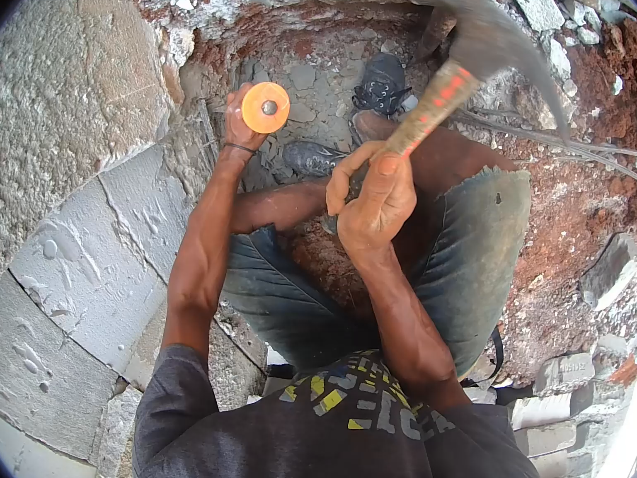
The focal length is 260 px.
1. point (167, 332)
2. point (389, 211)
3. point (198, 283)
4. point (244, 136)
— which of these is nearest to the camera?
point (389, 211)

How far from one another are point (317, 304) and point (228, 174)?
25.6 cm

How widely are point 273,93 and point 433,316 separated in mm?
381

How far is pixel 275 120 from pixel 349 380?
1.158 feet

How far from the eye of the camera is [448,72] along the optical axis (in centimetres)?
9.8

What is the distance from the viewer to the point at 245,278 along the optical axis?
40.0 centimetres

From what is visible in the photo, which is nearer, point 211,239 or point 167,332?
point 167,332

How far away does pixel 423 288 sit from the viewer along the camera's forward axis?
1.019 feet

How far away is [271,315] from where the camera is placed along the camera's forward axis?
1.348 feet

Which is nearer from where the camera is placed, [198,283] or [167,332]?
[167,332]

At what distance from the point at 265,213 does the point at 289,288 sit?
0.458 ft

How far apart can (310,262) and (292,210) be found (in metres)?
0.168

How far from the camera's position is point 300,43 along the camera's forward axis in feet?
1.591

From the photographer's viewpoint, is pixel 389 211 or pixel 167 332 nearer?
pixel 389 211

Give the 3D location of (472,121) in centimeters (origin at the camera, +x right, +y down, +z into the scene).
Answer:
(21.3, -16.6, 28.2)

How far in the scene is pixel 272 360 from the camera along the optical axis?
0.640 m

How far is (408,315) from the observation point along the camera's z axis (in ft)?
0.866

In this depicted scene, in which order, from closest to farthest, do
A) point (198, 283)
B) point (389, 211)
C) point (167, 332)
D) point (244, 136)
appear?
1. point (389, 211)
2. point (167, 332)
3. point (198, 283)
4. point (244, 136)

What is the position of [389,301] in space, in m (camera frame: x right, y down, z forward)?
(0.077, 0.068, 0.261)

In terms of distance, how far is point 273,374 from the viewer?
0.695 meters

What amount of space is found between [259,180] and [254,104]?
1.309ft

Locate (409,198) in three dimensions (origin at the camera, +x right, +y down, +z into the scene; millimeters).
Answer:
(71, -32, 190)

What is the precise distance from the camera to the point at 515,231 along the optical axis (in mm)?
198
